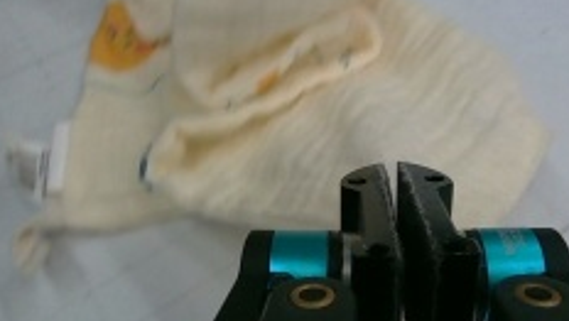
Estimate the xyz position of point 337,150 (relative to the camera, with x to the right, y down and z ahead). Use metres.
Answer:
(0.019, -0.003, 0.188)

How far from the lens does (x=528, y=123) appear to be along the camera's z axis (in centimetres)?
19.6

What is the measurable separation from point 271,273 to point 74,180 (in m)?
0.146

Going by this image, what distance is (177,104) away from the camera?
21.1cm

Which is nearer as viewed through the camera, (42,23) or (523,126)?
(523,126)

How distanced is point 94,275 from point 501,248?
142 millimetres

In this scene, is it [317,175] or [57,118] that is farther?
[57,118]

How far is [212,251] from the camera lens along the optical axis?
18.2 cm

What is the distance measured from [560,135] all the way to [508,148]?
0.028 metres

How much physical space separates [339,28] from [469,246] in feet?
0.508

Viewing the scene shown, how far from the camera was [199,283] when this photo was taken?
175 mm

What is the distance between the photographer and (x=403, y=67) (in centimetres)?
21.6

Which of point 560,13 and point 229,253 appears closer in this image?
point 229,253

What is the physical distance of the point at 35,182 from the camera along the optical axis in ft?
0.679

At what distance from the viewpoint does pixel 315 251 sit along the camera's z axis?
0.082 m

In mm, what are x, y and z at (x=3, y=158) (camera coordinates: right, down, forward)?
(-107, 0, 216)

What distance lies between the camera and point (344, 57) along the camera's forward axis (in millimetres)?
215

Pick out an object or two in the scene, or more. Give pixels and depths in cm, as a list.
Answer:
- cream cloth [307,91]: 21.0 cm
